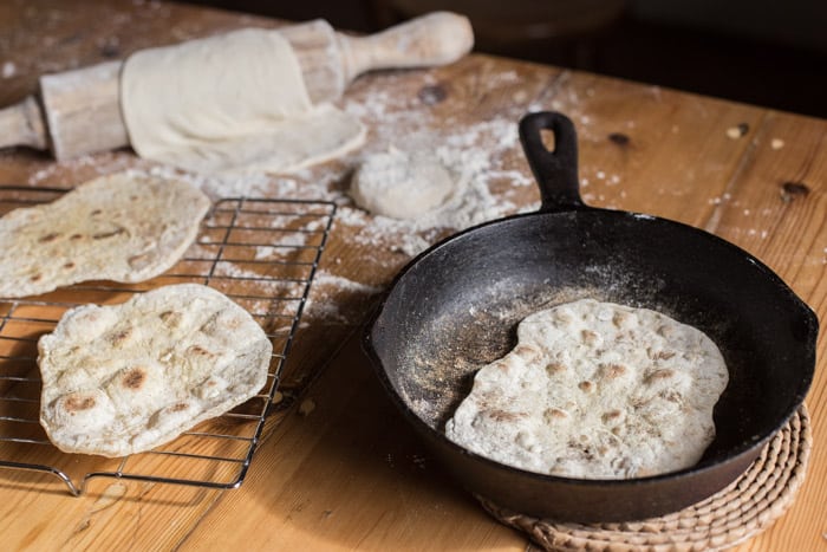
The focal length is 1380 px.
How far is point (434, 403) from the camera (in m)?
0.830
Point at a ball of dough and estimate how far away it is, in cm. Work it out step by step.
Position in the image: (401, 183)
Edge pixels: (351, 186), (454, 182)
Size in pixels = √((454 - 351)² + (186 - 182)²) = 103 px
True size ≈ 7.7 cm
Distance from the camera = focal length × true size / size in pixels = 1380 × 7.7 / 103 = 103.2 cm
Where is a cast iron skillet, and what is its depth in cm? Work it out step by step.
Position in the image: (594, 265)
Edge pixels: (382, 304), (814, 361)
Size in pixels = √((814 - 382)² + (361 - 304)²) = 436 px
True size ≈ 27.5 cm
Distance from the camera = focal length × true size / size in pixels = 1380 × 27.5 / 436 = 87.0 cm
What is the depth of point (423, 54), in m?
1.186
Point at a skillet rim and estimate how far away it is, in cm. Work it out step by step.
Position in the image: (631, 481)
Edge pixels: (362, 339), (812, 368)
Size in pixels = √((812 - 362)² + (368 - 339)²) = 451 px
True size ≈ 24.0 cm
Distance from the camera = focal length × true size / size in pixels = 1380 × 24.0 / 451 = 73.4 cm
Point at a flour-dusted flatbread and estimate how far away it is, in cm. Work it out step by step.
Position in the image: (597, 394)
Edge pixels: (455, 413), (727, 377)
Size in pixels = √((727 - 455)² + (413 - 377)²) = 274 px
True size ≈ 16.1 cm
Distance from the camera = focal length × true size / size in pixels = 1380 × 16.1 / 274 = 81.1 cm
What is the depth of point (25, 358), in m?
0.895
